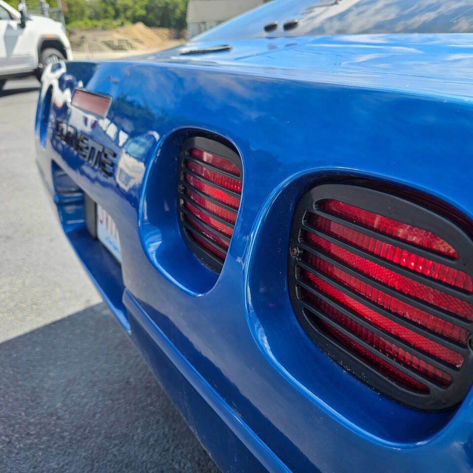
Could you work out the distance between the emblem on rear panel near [86, 147] and the white license plate near [108, 233]?
[1] 0.14 metres
[2] 0.26 metres
[3] 0.47 metres
[4] 0.08 metres
[2] 0.26 metres
Checking: how far is the white license plate from my camera right now?
[1] 1.79 metres
[2] 0.90 metres
[1] 1.79 metres
